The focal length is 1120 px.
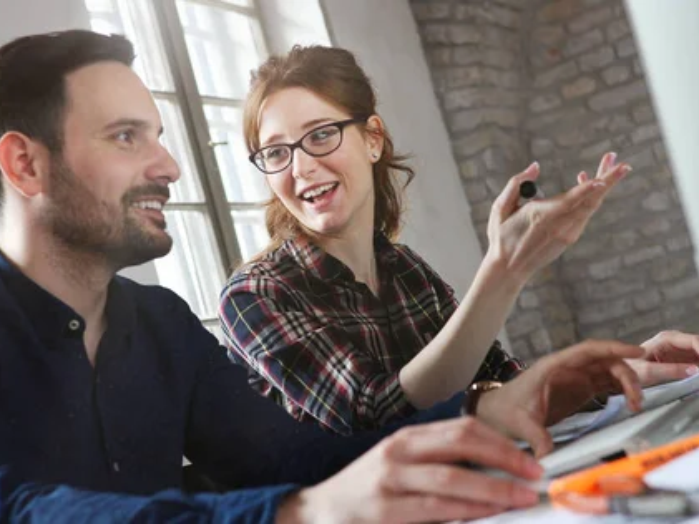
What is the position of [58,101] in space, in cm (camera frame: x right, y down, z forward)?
(-32, -18, 124)

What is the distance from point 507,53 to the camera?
4541mm

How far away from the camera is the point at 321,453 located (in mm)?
1065

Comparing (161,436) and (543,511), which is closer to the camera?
(543,511)

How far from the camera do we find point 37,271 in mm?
1113

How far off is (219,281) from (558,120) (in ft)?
7.40

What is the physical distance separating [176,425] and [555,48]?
12.1 feet

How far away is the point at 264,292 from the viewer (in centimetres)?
150

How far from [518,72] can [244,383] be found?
141 inches

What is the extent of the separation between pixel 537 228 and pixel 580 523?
0.65m

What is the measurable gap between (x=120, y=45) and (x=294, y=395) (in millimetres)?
488

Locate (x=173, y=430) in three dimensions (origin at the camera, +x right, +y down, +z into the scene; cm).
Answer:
(-19, 18, 117)

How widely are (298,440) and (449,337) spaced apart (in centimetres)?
29

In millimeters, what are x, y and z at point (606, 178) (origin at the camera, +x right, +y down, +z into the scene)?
(221, -72, 959)

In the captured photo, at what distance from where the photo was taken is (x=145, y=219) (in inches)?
47.8

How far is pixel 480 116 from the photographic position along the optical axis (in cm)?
421

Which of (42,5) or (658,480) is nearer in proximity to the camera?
(658,480)

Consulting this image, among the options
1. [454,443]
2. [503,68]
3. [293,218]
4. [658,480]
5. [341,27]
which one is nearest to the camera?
[658,480]

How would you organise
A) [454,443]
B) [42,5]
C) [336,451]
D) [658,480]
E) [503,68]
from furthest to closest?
[503,68], [42,5], [336,451], [454,443], [658,480]

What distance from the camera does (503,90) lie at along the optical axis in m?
4.49

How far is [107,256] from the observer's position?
1.17m

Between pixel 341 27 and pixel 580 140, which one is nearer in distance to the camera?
pixel 341 27

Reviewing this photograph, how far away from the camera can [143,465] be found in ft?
3.62
